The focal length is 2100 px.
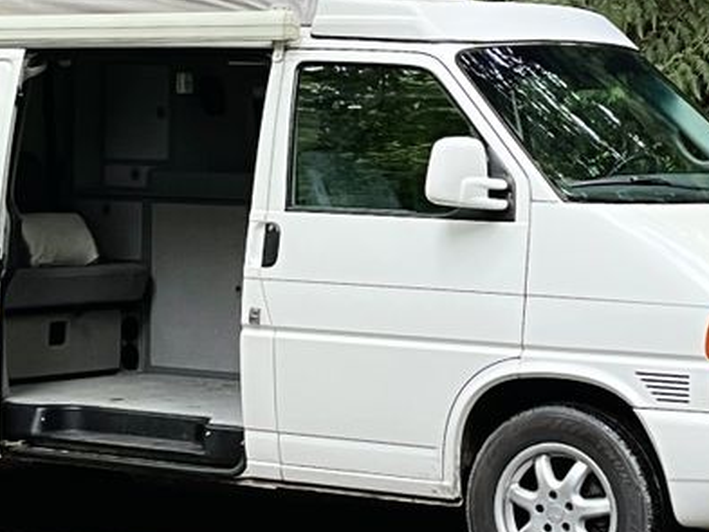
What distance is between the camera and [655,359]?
24.2 ft

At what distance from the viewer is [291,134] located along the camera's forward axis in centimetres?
822

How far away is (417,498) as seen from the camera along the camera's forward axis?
7.96 m

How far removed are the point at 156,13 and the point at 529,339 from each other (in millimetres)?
2164

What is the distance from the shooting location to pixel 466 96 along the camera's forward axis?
788 cm

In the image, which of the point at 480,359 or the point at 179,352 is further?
the point at 179,352

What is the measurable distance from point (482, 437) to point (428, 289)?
631 mm

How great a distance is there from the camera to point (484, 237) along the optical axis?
7.72 meters

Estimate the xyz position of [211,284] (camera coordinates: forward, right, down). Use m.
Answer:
(10.15, -0.69, 0.09)

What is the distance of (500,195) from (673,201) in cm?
66

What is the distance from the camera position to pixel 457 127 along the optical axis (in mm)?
7919

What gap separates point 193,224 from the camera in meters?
10.2

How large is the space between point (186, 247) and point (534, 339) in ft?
9.89

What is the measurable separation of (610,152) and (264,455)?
1.78m

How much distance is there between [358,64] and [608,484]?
1903 millimetres

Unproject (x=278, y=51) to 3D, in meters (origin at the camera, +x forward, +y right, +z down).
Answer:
(8.30, -0.30, -0.85)

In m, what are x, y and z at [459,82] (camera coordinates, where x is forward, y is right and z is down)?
(7.91, 0.39, -0.69)

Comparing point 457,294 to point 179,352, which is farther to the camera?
point 179,352

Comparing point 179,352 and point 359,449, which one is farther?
point 179,352

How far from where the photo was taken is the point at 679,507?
7331 millimetres

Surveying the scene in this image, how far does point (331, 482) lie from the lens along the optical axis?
8114 millimetres
